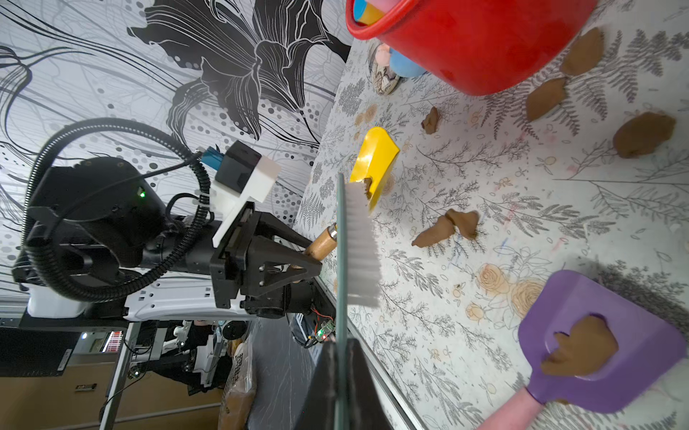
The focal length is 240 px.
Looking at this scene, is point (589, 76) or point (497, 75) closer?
point (589, 76)

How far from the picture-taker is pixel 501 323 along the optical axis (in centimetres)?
24.3

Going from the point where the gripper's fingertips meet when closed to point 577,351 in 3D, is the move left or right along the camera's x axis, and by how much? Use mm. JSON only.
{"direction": "right", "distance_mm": 182}

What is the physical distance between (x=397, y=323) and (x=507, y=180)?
8.78 inches

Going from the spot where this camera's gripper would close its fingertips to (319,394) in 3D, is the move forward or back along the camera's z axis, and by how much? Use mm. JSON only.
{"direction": "back", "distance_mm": 28}

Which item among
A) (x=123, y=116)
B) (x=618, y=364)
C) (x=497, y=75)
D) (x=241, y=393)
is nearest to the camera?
(x=618, y=364)

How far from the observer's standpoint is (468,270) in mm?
279

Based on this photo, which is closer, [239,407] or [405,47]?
[405,47]

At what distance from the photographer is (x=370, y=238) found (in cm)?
11.9

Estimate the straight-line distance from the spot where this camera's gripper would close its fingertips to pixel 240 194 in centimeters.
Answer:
16.7

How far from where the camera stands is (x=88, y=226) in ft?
0.588

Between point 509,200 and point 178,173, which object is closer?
point 509,200

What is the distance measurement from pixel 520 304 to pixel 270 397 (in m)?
0.642

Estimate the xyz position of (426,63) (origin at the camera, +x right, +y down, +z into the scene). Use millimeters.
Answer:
(97, -160, 274)

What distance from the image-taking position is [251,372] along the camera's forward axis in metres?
0.697

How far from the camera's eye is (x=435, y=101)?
14.88 inches

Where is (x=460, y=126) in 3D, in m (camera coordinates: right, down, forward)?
(0.163, -0.113, 0.329)

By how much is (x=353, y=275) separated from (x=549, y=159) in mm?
251

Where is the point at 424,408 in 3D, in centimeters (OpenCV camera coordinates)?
(9.9, 21.6, 28.8)

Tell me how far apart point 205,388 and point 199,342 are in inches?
8.62

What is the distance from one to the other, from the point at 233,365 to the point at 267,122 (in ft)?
2.363

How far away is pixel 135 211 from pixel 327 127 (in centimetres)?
56.7

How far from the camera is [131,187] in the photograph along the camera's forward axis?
19.4 centimetres

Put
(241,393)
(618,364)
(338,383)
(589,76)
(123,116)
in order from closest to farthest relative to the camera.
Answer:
1. (338,383)
2. (618,364)
3. (589,76)
4. (123,116)
5. (241,393)

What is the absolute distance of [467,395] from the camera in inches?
9.96

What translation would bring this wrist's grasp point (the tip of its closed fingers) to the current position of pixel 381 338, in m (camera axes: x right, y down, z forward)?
(0.060, 0.124, 0.271)

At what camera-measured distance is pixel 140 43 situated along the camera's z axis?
0.531 m
